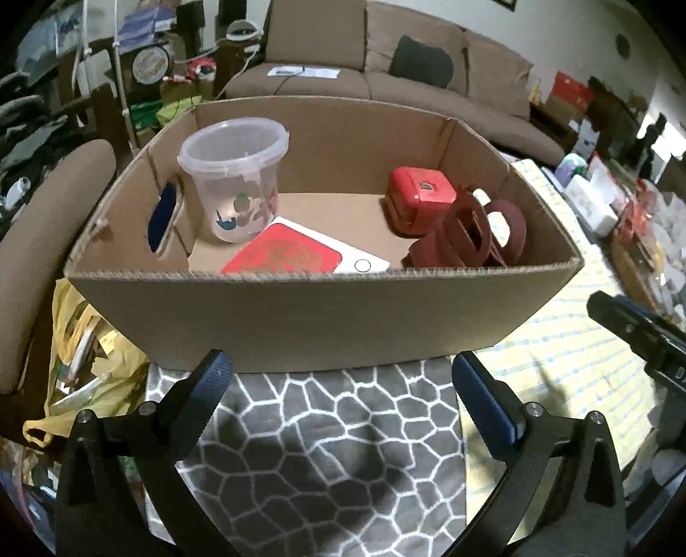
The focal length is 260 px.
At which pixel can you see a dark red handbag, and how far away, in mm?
(467, 233), 205 mm

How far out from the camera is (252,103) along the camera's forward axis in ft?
0.799

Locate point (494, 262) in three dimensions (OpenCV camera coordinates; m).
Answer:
(0.124, -0.011, 0.187)

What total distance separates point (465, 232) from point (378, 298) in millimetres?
132

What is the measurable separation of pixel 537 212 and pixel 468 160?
0.412 ft

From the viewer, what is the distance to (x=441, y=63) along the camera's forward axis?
1.016 meters

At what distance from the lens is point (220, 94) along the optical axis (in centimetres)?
84.8

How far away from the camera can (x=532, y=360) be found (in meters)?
0.240

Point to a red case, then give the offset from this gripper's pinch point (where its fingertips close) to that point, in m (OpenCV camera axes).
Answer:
(422, 193), offset (0.094, -0.131, 0.151)

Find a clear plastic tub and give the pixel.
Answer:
[233, 180]

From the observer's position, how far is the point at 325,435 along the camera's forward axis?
0.186m

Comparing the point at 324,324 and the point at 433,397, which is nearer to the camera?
the point at 324,324

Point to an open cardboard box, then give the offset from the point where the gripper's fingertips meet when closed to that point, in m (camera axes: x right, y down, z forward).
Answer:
(321, 316), offset (-0.009, -0.015, -0.003)

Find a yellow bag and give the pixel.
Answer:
(85, 363)

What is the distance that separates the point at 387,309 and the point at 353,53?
62.68 inches

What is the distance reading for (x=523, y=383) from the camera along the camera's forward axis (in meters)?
0.222

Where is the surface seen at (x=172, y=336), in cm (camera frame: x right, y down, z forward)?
(-10.3, 3.6, 13.6)

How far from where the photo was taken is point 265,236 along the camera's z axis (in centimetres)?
28.1

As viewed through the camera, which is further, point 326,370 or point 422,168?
point 422,168

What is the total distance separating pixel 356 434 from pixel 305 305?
0.455 ft

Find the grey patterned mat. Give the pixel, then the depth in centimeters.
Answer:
(339, 450), 17.9 centimeters

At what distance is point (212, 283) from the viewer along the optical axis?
0.097m
